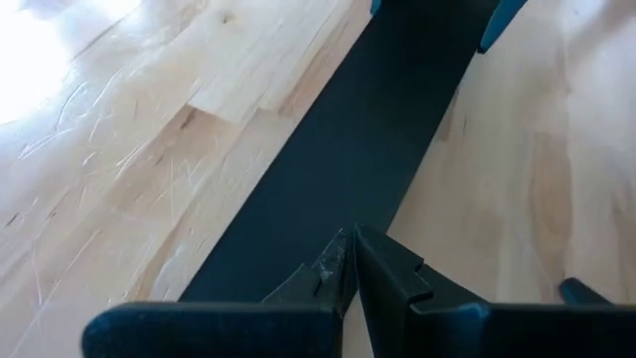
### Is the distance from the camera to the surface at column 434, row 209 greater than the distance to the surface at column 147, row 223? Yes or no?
Yes.

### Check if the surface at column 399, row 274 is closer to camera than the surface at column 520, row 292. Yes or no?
Yes.

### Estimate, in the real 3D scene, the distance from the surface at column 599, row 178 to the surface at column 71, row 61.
Approximately 390 mm.

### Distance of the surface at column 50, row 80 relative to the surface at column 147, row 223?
Approximately 129 mm.

